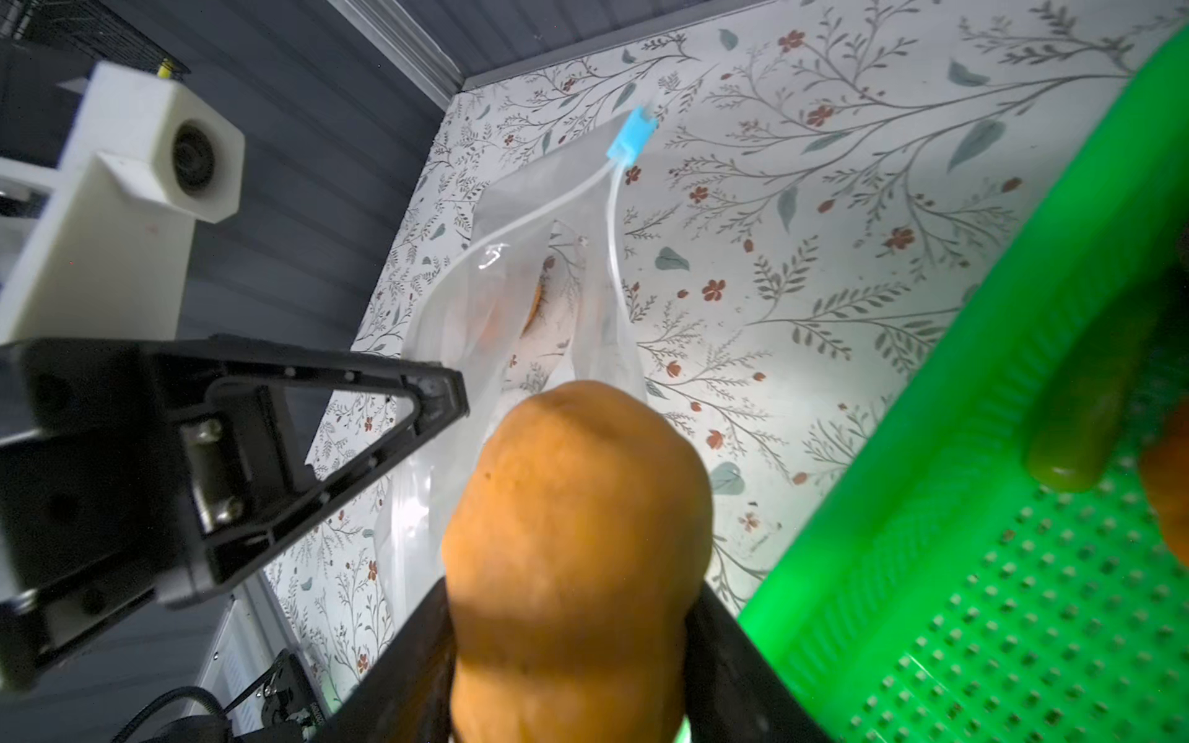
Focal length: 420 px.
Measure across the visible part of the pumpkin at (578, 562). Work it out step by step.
Actual span ≈ 4.9 cm
Endpoints: (444, 562), (708, 562)
Span in pixels = 708 - 444 = 264 px
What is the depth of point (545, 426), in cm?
7.9
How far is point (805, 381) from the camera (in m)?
0.250
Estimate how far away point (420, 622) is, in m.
0.078
